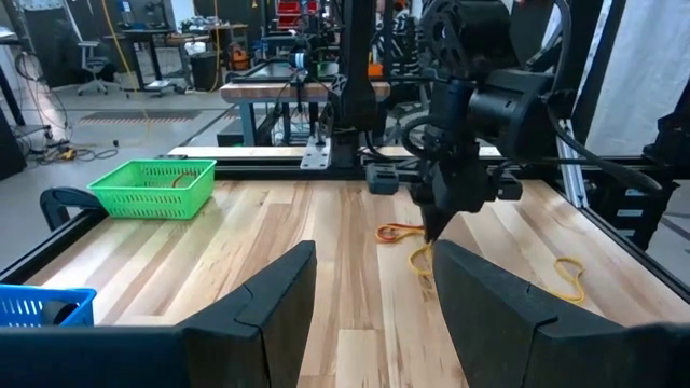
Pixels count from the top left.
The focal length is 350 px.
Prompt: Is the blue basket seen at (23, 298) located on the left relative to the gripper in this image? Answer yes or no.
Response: Yes.

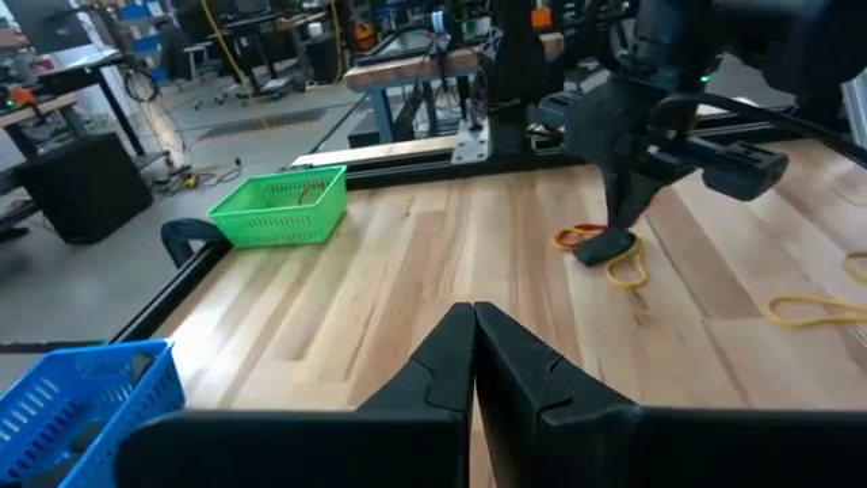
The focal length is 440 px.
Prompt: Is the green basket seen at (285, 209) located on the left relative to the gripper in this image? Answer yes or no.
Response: Yes.

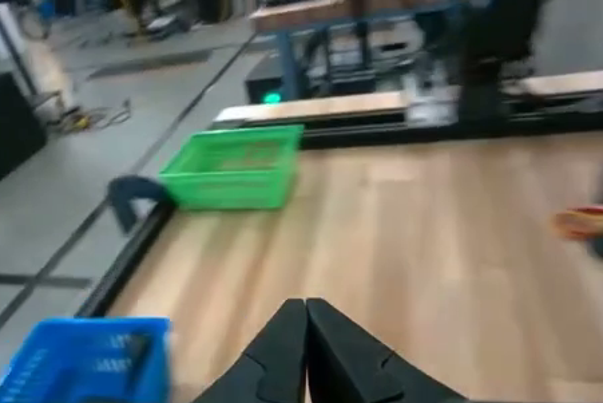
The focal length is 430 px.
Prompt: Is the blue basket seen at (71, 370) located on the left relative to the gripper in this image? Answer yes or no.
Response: Yes.

